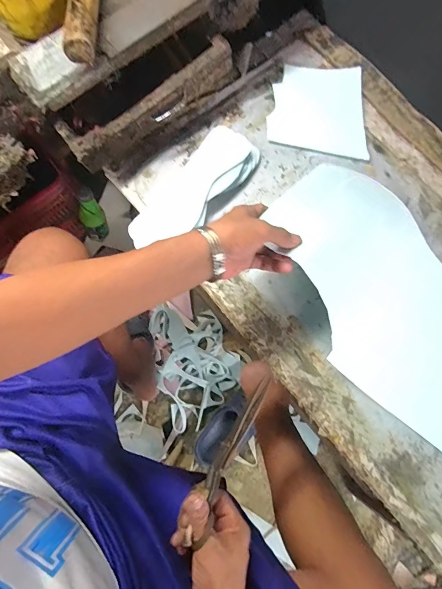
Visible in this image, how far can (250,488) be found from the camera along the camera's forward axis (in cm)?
93.3

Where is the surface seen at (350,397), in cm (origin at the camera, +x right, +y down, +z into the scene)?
(19.6, 15.5, 53.4)

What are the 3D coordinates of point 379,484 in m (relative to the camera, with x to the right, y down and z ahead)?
(0.226, 0.271, 0.505)

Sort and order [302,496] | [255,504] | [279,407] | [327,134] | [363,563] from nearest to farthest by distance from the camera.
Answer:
1. [363,563]
2. [302,496]
3. [327,134]
4. [279,407]
5. [255,504]

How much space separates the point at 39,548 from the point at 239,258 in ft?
1.15

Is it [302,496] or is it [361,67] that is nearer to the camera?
[302,496]

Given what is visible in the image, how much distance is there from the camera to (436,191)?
0.62m

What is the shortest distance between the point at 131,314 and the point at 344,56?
640 millimetres

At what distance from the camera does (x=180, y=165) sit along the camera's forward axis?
60.6 cm

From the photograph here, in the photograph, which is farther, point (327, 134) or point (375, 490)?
point (327, 134)

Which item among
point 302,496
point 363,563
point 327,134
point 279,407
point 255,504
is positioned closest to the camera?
point 363,563

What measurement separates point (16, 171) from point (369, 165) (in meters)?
0.58

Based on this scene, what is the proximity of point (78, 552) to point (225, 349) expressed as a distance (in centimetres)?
64.8

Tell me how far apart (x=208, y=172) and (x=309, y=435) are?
75.5 centimetres

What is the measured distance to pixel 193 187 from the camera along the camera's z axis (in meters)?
0.58

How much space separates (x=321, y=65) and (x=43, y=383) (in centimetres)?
73.5

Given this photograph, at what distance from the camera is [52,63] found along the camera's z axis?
0.47 metres

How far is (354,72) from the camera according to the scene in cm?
65.7

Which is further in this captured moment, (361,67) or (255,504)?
(255,504)

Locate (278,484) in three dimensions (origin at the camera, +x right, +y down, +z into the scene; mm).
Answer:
(96, 314, 586)

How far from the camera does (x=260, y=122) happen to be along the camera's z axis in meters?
0.64

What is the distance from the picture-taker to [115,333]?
2.272 feet

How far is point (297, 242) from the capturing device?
1.516 feet
